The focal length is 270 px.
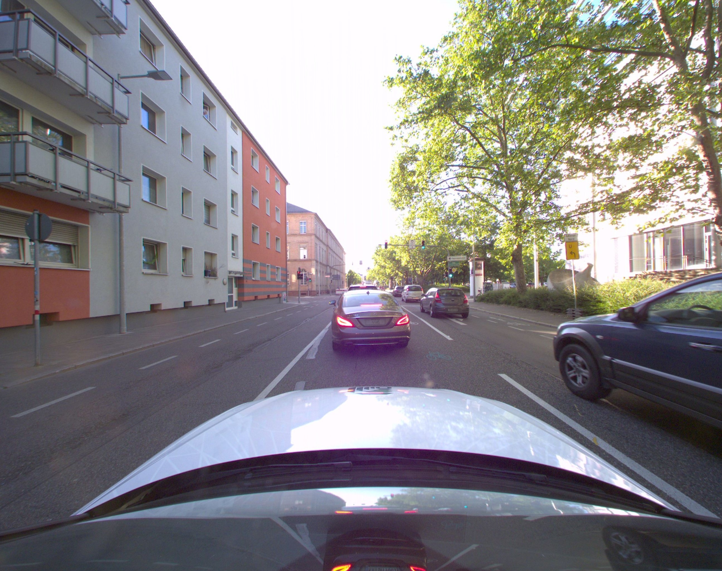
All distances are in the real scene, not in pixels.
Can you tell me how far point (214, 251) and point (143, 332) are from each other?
6.42 m

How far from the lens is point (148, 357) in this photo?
642 centimetres

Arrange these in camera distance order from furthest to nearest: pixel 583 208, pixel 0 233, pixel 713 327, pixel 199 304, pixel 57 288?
pixel 583 208 > pixel 199 304 > pixel 57 288 > pixel 0 233 > pixel 713 327

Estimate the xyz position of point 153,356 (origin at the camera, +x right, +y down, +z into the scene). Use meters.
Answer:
(-5.11, 1.71, 6.50)

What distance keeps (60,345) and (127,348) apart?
6.24 ft

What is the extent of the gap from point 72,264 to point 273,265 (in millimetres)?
15830

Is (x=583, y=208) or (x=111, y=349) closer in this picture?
(x=111, y=349)

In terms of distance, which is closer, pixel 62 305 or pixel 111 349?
pixel 111 349

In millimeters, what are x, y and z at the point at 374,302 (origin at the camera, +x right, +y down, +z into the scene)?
(236, 520, 7702)

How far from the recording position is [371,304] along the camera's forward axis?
629 centimetres

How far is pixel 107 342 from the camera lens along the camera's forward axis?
7881mm

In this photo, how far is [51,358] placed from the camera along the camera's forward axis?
6085 millimetres

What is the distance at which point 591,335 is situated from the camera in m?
3.49

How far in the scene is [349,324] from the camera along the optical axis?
5835mm

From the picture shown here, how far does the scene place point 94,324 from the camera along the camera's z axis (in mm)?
8527

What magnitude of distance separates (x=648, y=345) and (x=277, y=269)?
84.3 ft

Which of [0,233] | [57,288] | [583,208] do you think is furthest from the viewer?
[583,208]

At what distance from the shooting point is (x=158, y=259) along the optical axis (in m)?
11.4

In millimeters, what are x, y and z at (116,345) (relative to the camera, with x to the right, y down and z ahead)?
(-6855, 1680, 7429)

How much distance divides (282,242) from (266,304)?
6.93 metres

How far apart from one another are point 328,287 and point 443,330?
4911 centimetres

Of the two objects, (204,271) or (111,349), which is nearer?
(111,349)

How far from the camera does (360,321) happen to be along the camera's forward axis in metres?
5.75
